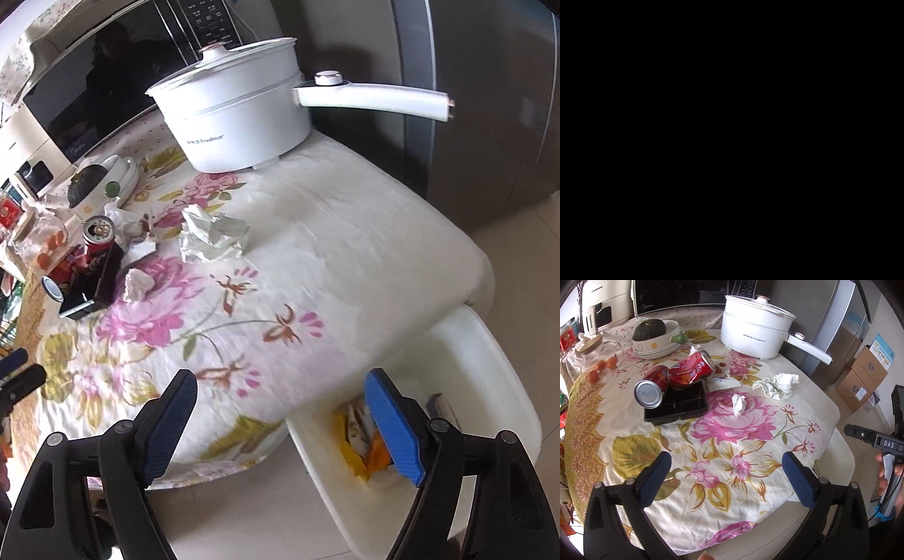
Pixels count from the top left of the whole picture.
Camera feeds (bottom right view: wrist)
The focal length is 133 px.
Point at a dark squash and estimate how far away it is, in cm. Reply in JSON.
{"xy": [649, 330], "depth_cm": 25.3}
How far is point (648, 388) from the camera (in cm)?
17.3
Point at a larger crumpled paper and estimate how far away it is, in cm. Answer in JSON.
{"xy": [777, 384], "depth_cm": 26.8}
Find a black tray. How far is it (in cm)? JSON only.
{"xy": [686, 407], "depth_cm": 25.0}
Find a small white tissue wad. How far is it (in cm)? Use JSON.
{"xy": [739, 405], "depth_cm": 23.5}
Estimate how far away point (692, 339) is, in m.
0.41
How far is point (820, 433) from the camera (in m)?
0.26
